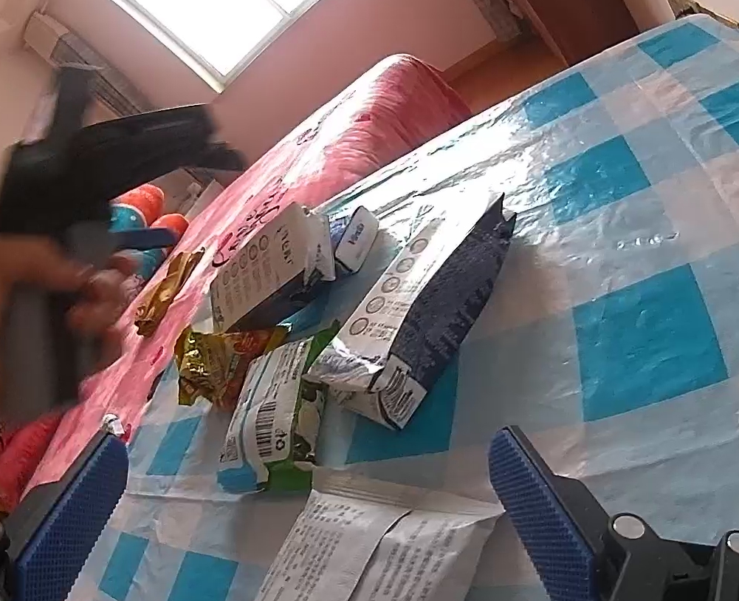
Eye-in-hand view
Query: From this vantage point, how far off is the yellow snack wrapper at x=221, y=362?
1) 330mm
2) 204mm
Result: 1
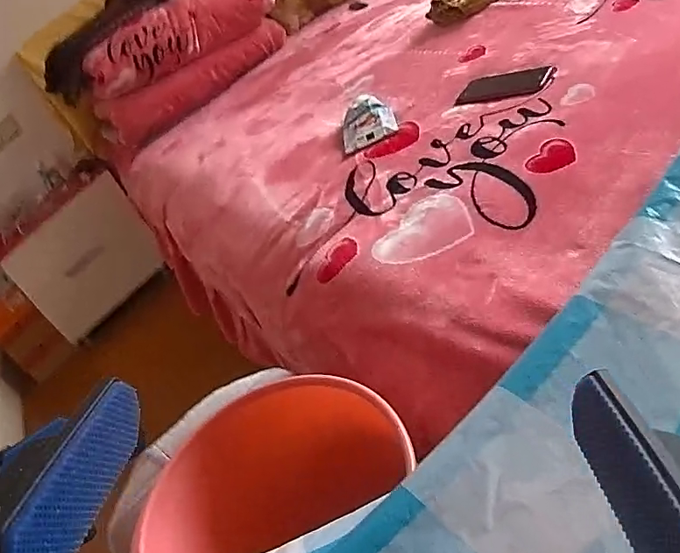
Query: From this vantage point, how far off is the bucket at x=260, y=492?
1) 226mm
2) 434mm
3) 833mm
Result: 2
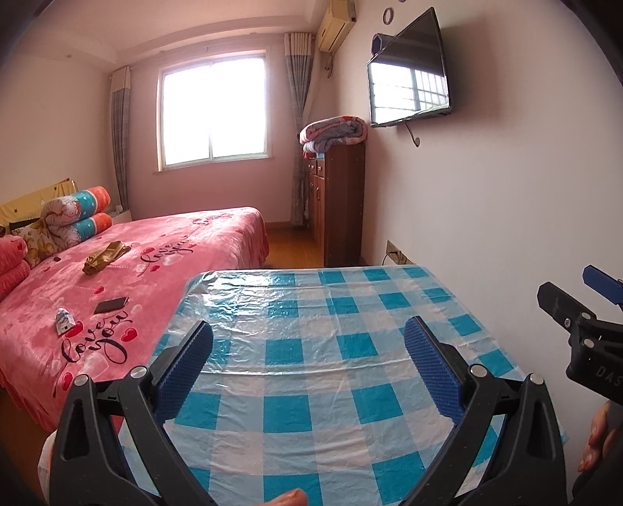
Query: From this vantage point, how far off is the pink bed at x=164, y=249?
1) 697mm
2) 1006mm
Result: 2
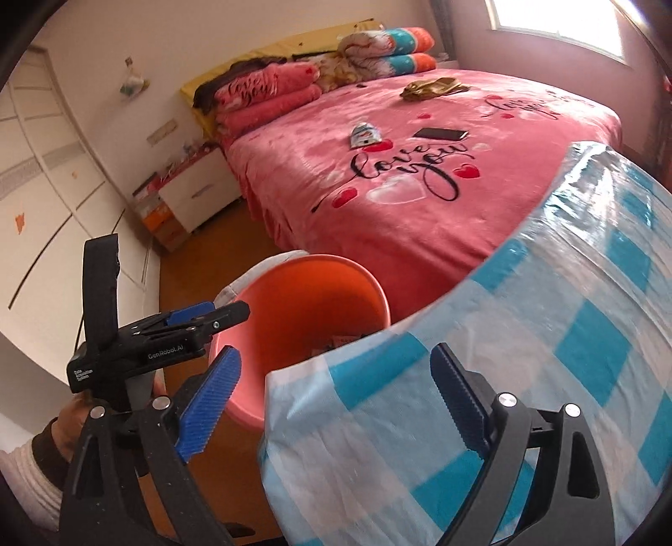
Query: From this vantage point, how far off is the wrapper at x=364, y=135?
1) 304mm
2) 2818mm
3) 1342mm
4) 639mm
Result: 4
